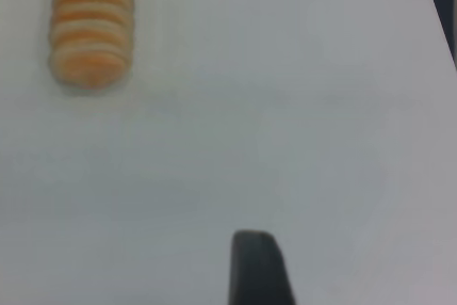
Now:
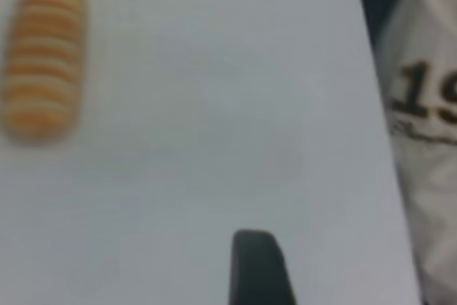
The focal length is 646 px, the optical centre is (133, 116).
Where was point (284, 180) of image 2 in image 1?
[349, 115]
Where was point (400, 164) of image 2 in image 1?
out of view
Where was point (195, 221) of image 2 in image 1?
[258, 158]
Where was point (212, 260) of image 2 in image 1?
[279, 196]
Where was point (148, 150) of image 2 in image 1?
[204, 92]
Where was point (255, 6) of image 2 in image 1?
out of view
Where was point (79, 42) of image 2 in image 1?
out of view
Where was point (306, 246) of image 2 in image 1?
[378, 179]
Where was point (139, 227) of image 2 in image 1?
[200, 167]
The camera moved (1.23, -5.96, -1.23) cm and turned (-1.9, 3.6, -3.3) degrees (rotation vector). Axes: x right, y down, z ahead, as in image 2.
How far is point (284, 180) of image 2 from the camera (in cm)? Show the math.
Same point in image 1: (349, 115)
Lens distortion: small
Corrected for the turn = (349, 115) rotated by (1.9, -3.6, 3.3) degrees = (305, 105)
Shift in y = 105 - 180 = -75 px
Pixels from centre = 105 - 116 = -11 px
Depth = (focal length * move down - pixels from centre * move ahead) / shift = (646 * (-5.96) - (-11) * (-1.23)) / (-75) = (-3850.16 - 13.53) / (-75) = -3863.69 / (-75) = 51.5 cm
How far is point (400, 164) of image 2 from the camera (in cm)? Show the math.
Same point in image 1: out of view, so can't triangulate
Depth ~ 57.8 cm
